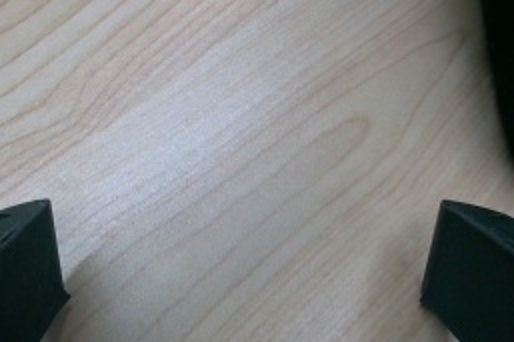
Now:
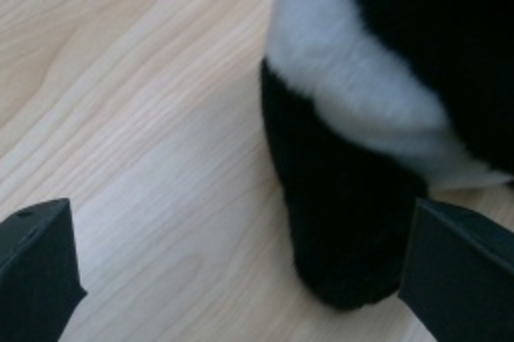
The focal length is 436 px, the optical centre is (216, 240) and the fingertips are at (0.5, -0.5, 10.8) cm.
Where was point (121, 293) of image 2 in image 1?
[261, 157]
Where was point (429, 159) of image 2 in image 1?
out of view
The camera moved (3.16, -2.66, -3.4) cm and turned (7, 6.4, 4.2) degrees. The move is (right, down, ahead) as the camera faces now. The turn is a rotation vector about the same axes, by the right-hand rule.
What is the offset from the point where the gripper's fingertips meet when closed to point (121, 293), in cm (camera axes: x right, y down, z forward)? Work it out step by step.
Match in image 1: (261, 157)
Lens distortion: small
Corrected for the turn = (261, 157) rotated by (-7, -6.4, -4.2) degrees = (208, 210)
Parallax in x = 208 - 121 = 87 px
Pixels from centre = 208 - 216 = -8 px
Depth = (focal length · move right - pixels from centre · move ahead) / parallax = (436 · 3.16 - (-8) · (-3.4)) / 87 = (1377.76 - 27.2) / 87 = 1350.56 / 87 = 15.5 cm
Right of the camera = (x - centre x) · depth / focal length = (121 - 216) · 15.5 / 436 = -3.4 cm
Down from the camera = (y - centre y) · depth / focal length = (293 - 240) · 15.5 / 436 = 1.9 cm
From the fingertips = (right, down, depth) - fingertips = (-3.4, 1.9, 15.5) - (0.5, -0.5, 10.8) = (-3.9, 2.4, 4.7) cm
Between the fingers? no
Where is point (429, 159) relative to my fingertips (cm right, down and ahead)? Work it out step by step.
Match in image 1: out of view, so can't triangulate
Depth ≈ 14.6 cm
Right of the camera = (x - centre x) · depth / focal length = (429 - 216) · 14.6 / 436 = 7.1 cm
Down from the camera = (y - centre y) · depth / focal length = (159 - 240) · 14.6 / 436 = -2.7 cm
From the fingertips = (right, down, depth) - fingertips = (7.1, -2.7, 14.6) - (0.5, -0.5, 10.8) = (6.6, -2.2, 3.8) cm
Between the fingers? no
